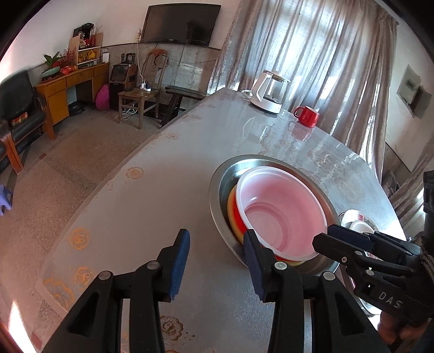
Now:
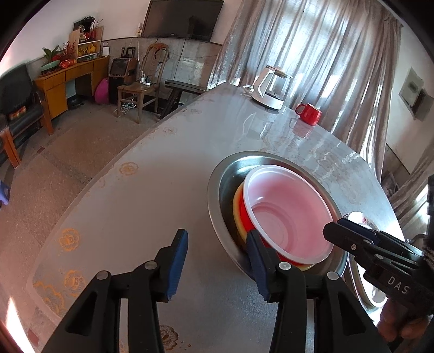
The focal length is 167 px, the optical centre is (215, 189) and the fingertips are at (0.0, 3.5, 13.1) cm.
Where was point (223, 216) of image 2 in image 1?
[223, 214]
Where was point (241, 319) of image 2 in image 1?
[242, 310]
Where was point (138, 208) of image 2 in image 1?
[144, 209]
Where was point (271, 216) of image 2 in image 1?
[266, 215]
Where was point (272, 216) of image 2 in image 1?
[267, 214]
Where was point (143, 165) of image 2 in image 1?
[148, 170]
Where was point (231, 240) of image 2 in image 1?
[230, 235]
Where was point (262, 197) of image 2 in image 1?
[257, 197]
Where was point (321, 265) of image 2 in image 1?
[314, 261]
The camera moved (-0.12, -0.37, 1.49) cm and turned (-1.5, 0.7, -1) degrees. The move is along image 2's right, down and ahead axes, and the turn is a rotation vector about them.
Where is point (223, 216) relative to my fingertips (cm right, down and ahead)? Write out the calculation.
Match in image 1: (223, 214)
Lens distortion: small
With the camera's turn undone = (223, 214) rotated by (1.5, -0.7, 1) degrees = (221, 210)
Parallax in y = 210 - 216 = -6 px, too small to triangulate
Depth by eye ≈ 13.8 cm
Right of the camera = (x - centre x) × depth / focal length = (223 - 215) × 13.8 / 167 = 0.7 cm
Down from the camera = (y - centre y) × depth / focal length = (216 - 189) × 13.8 / 167 = 2.2 cm
From the fingertips = (right, down, depth) - fingertips = (0.7, 2.2, 13.8) - (0.0, 3.5, 13.1) = (0.7, -1.3, 0.7) cm
Is that point where the fingertips would close? maybe
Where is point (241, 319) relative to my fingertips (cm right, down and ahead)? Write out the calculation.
Match in image 1: (242, 310)
Lens distortion: too large to triangulate
Depth by eye ≈ 11.9 cm
Right of the camera ≈ 2.4 cm
Down from the camera ≈ 12.0 cm
From the fingertips = (right, down, depth) - fingertips = (2.4, 12.0, 11.9) - (0.0, 3.5, 13.1) = (2.4, 8.5, -1.2) cm
Is that point where the fingertips would close? no
